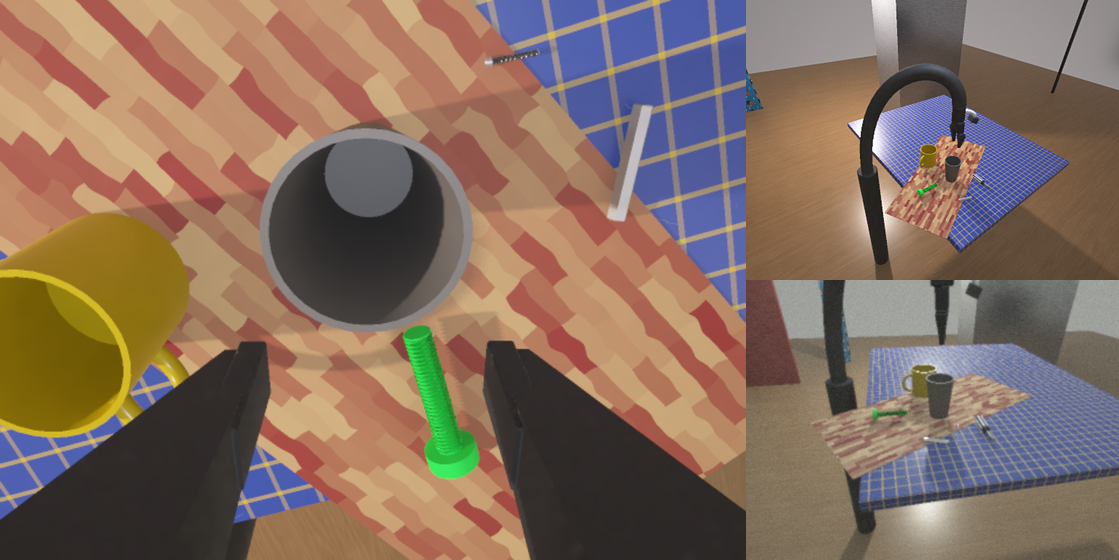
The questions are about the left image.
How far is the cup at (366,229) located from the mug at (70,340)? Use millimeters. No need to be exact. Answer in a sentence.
distance from the cup at (366,229) to the mug at (70,340) is roughly 173 millimeters

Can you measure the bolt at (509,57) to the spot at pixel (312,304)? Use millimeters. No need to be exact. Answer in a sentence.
The vector from the bolt at (509,57) to the spot at pixel (312,304) has a length of 154 millimeters.

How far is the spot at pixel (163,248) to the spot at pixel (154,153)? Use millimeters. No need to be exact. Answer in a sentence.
The segment joining the spot at pixel (163,248) and the spot at pixel (154,153) has a length of 48 millimeters.

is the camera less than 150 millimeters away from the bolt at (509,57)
no

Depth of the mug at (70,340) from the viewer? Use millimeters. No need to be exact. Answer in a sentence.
The mug at (70,340) appears at a camera distance of 311 millimeters.

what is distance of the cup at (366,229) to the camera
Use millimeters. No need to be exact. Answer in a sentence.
Seen from the camera, the cup at (366,229) lies at a depth of 281 millimeters.

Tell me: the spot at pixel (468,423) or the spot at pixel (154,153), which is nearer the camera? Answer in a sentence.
Looking at the spot at pixel (468,423) and the spot at pixel (154,153), what sits nearer the lens is the spot at pixel (154,153).

